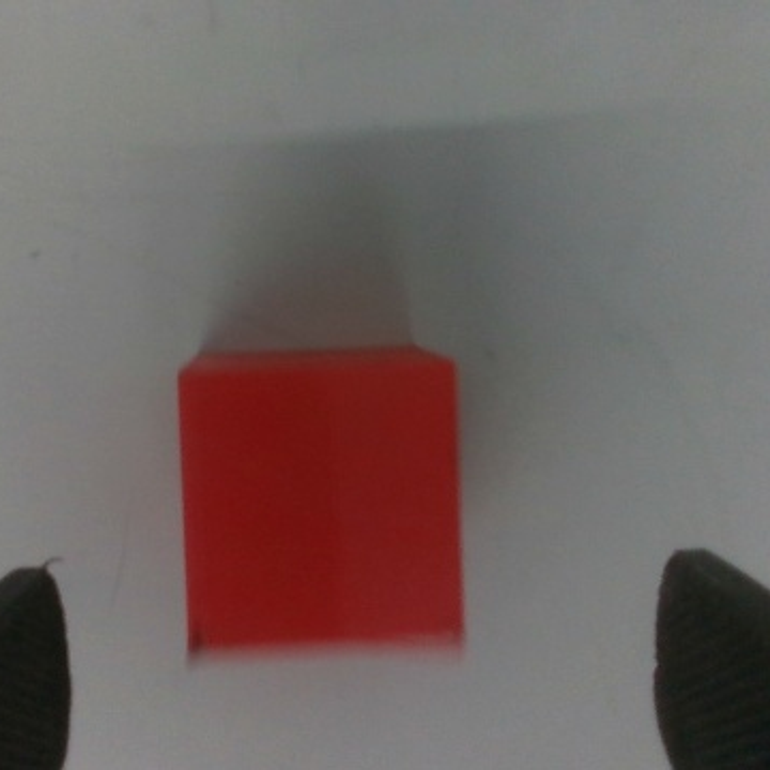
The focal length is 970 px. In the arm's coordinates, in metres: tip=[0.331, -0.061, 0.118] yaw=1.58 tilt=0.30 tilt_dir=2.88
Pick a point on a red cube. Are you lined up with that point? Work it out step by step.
Red cube: at (319, 458)
Spot straight below the gripper: (337, 533)
Offset right in the picture ≈ -0.003 m
Offset up in the picture ≈ 0.013 m
Picture right, in the arm's axes = (cos(yaw), sin(yaw)) = (cos(1.58), sin(1.58)) = (-0.009, 1.000)
Picture up, in the arm's axes = (-sin(yaw), cos(yaw)) = (-1.000, -0.009)
Move = offset right * picture right + offset up * picture up = -0.003 * (-0.009, 1.000) + 0.013 * (-1.000, -0.009) = (-0.013, -0.003) m
New position = tip + move = (0.331, -0.061) + (-0.013, -0.003) = (0.318, -0.064) m
Length of the move = sqrt((-0.013)^2 + (-0.003)^2) = 0.013 m
Lined up (within 0.02 m)? 0.013 < 0.02, so yes
